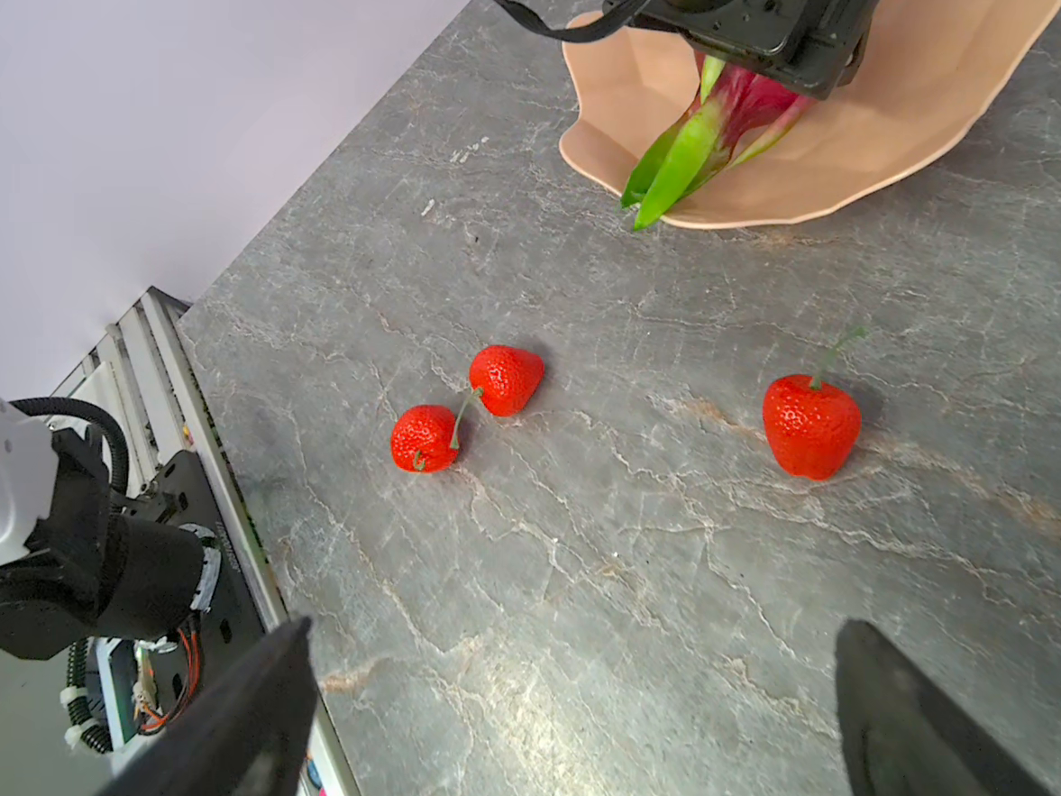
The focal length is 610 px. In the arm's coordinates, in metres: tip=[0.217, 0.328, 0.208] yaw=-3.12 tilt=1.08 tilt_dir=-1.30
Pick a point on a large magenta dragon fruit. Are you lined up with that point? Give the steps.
Large magenta dragon fruit: at (745, 103)
Spot straight below the gripper: (767, 693)
Error right in the image ≈ 0.042 m (measured parallel to the ground, though from here the point appears left of the landing spot)
Error up in the image ≈ 0.249 m
Image right, in the arm's axes = (cos(yaw), sin(yaw)) = (cos(-3.12), sin(-3.12)) = (-1.000, -0.022)
Image up, in the arm's axes = (-sin(yaw), cos(yaw)) = (0.022, -1.000)
Move = error right * image right + error up * image up = 0.042 * (-1.000, -0.022) + 0.249 * (0.022, -1.000) = (-0.037, -0.250) m
Target = tip + move = (0.217, 0.328) + (-0.037, -0.250) = (0.180, 0.078) m
Length of the move = sqrt((-0.037)^2 + (-0.250)^2) = 0.253 m
Lined up (within 0.02 m)? 0.253 >= 0.02, so no
